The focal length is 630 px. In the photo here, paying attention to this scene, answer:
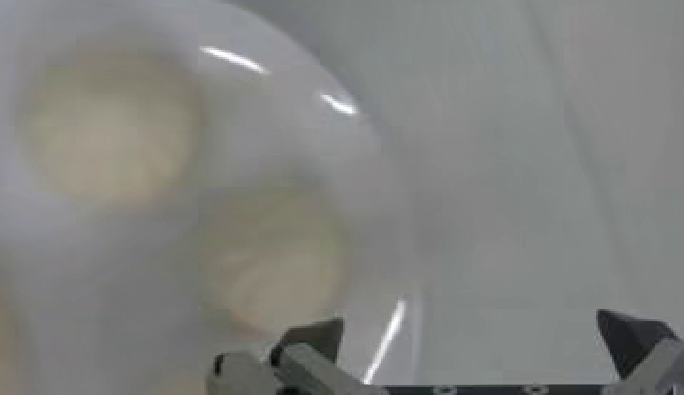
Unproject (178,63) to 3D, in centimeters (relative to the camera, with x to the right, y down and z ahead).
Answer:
(-8.5, -7.1, 35.4)

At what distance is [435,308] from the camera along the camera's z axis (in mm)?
389

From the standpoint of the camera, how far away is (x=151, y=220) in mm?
337

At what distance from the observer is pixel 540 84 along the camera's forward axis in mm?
466

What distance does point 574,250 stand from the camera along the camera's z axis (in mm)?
444

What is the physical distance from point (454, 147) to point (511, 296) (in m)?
0.108

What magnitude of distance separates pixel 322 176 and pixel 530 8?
0.235 metres

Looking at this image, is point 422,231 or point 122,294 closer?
point 122,294

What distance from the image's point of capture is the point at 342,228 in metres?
0.368

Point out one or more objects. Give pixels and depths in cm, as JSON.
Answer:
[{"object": "baozi", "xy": [111, 126], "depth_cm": 33.8}]

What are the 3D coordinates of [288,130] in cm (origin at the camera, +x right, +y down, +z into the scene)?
(-2.9, -3.8, 36.8)

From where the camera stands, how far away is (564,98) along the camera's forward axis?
471 mm

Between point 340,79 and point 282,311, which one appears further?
point 340,79

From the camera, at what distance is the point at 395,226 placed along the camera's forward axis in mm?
380

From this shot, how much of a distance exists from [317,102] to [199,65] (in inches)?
2.59

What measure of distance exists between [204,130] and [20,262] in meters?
0.106

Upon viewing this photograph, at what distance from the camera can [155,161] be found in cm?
34.4

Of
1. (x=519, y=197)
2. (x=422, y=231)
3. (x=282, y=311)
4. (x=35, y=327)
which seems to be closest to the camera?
(x=35, y=327)
